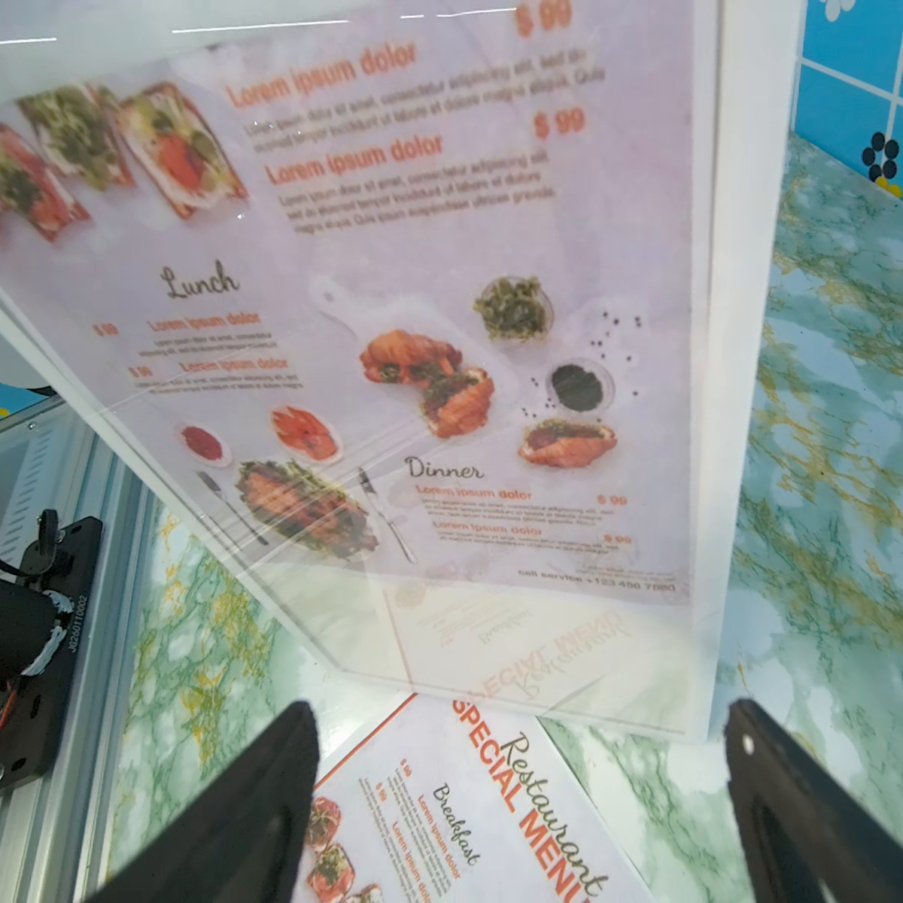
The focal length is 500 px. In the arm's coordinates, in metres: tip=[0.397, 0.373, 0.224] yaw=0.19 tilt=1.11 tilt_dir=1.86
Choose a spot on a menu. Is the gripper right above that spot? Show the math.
Menu: at (451, 810)
Spot straight below the gripper: (588, 800)
Gap right in the picture ≈ -0.074 m
Gap up in the picture ≈ -0.005 m
Picture right, in the arm's axes = (cos(yaw), sin(yaw)) = (cos(0.19), sin(0.19)) = (0.982, 0.189)
Picture up, in the arm's axes = (-sin(yaw), cos(yaw)) = (-0.189, 0.982)
Move = gap right × picture right + gap up × picture up = -0.074 × (0.982, 0.189) + (-0.005) × (-0.189, 0.982) = (-0.072, -0.019) m
Goal = tip + move = (0.397, 0.373) + (-0.072, -0.019) = (0.325, 0.354) m
Length of the move = √((-0.072)² + (-0.019)²) = 0.074 m
Lined up (within 0.02 m)? 0.074 ≥ 0.02, so no
